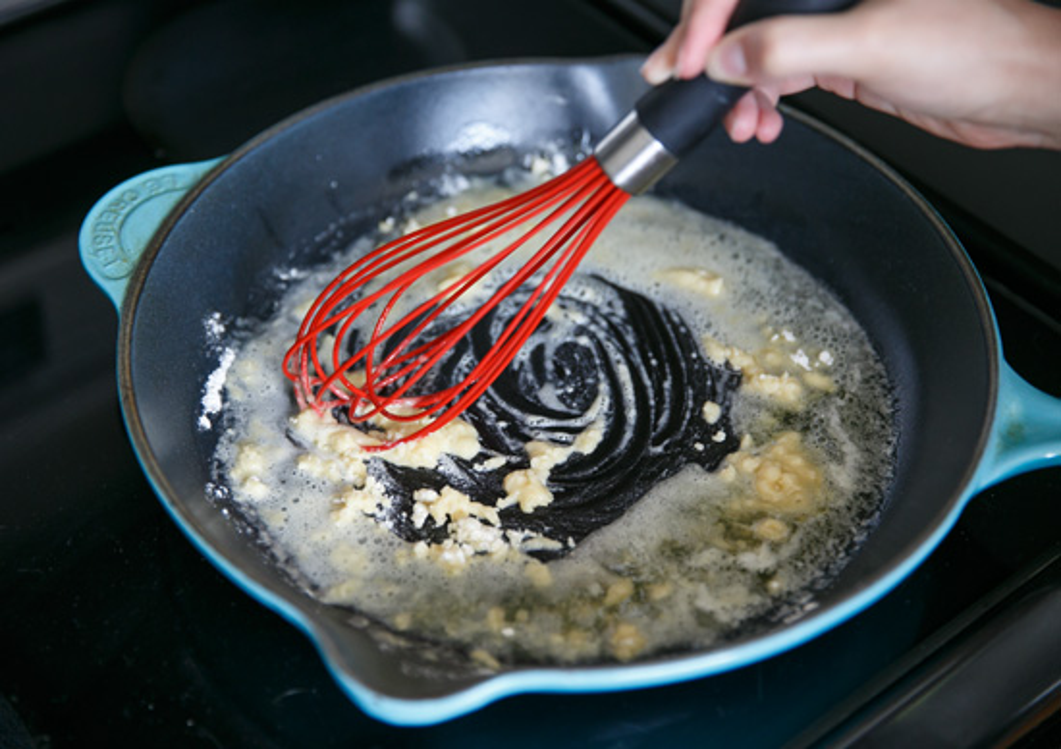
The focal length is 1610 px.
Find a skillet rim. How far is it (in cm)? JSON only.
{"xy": [558, 672], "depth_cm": 41.5}
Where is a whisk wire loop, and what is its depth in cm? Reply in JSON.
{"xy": [411, 332], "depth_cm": 52.8}
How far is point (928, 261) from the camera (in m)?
0.539
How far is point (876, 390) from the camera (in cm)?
53.5
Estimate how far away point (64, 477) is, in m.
0.507
